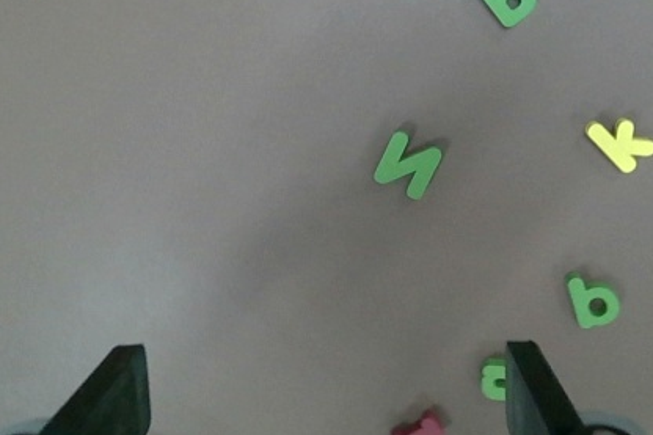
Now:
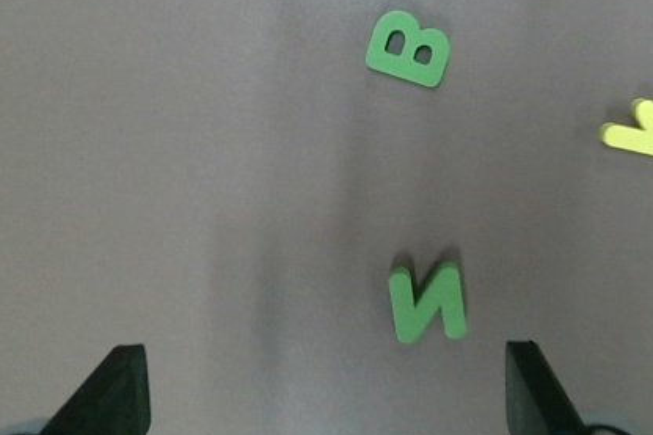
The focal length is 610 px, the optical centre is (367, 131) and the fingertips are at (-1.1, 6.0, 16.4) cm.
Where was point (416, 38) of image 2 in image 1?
out of view
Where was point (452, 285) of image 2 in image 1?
[432, 162]
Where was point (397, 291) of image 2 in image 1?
[394, 145]
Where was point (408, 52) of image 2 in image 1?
out of view
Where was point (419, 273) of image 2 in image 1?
[413, 143]
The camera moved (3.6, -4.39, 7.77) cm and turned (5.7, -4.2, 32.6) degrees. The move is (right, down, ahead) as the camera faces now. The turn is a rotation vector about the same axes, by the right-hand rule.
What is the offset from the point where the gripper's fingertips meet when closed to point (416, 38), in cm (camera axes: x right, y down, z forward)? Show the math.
Match in image 1: out of view, so can't triangulate
Depth by eye ≈ 23.6 cm
Right of the camera = (x - centre x) × depth / focal length = (416 - 367) × 23.6 / 610 = 1.9 cm
Down from the camera = (y - centre y) × depth / focal length = (38 - 131) × 23.6 / 610 = -3.6 cm
From the fingertips = (right, down, depth) - fingertips = (1.9, -3.6, 23.6) - (-1.1, 6.0, 16.4) = (3.0, -9.6, 7.2) cm
Between the fingers? no
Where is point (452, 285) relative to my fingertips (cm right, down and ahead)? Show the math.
Match in image 1: (432, 162)
Lens distortion: small
With the camera's turn undone = (432, 162) rotated by (-5.7, 4.2, -32.6) degrees = (500, 167)
Parallax in y = 167 - 285 = -118 px
Pixels from centre = 167 - 131 = 36 px
Depth = (focal length × move down - pixels from centre × move ahead) / parallax = (610 × (-4.39) - 36 × 7.77) / (-118) = (-2677.9 - 279.72) / (-118) = -2957.62 / (-118) = 25.1 cm
Right of the camera = (x - centre x) × depth / focal length = (452 - 367) × 25.1 / 610 = 3.5 cm
Down from the camera = (y - centre y) × depth / focal length = (285 - 131) × 25.1 / 610 = 6.3 cm
From the fingertips = (right, down, depth) - fingertips = (3.5, 6.3, 25.1) - (-1.1, 6.0, 16.4) = (4.6, 0.3, 8.7) cm
Between the fingers? no
